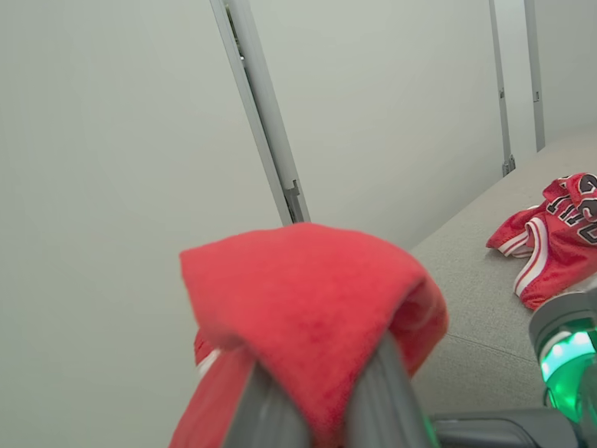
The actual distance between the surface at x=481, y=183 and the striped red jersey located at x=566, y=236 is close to one hundred centimetres.
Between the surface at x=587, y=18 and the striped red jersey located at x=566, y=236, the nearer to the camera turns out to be the striped red jersey located at x=566, y=236.
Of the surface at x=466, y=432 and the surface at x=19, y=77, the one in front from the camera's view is the surface at x=466, y=432.
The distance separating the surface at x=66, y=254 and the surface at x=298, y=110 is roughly forty-nine centimetres.
